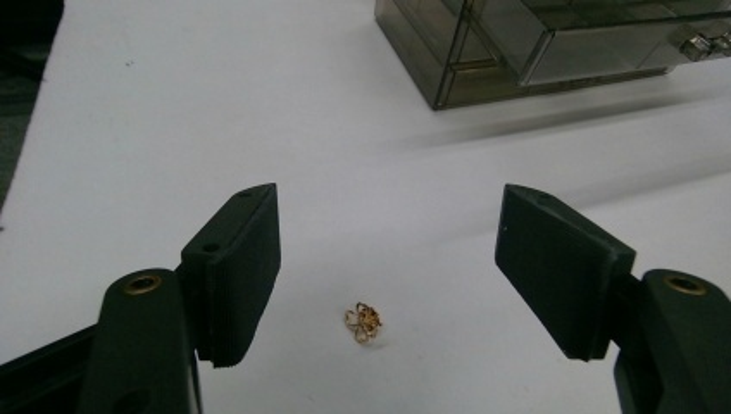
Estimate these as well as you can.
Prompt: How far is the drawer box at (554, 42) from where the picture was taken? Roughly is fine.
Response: 17 centimetres

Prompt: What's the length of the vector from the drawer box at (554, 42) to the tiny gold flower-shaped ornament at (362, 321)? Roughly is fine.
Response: 16 centimetres

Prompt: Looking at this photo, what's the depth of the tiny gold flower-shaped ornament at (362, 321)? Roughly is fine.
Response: 18 centimetres

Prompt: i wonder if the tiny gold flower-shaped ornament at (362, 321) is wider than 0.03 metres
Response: no

